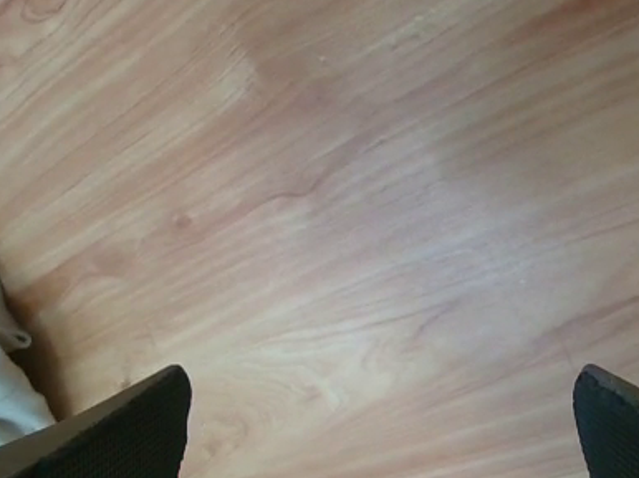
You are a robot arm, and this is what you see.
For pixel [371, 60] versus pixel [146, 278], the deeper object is pixel [146, 278].
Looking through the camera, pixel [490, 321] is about 22.4 cm away.
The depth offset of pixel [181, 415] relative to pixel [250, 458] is -16.4 cm.
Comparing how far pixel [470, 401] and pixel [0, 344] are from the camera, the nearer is pixel [470, 401].
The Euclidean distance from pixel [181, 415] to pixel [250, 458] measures 17.7 cm.
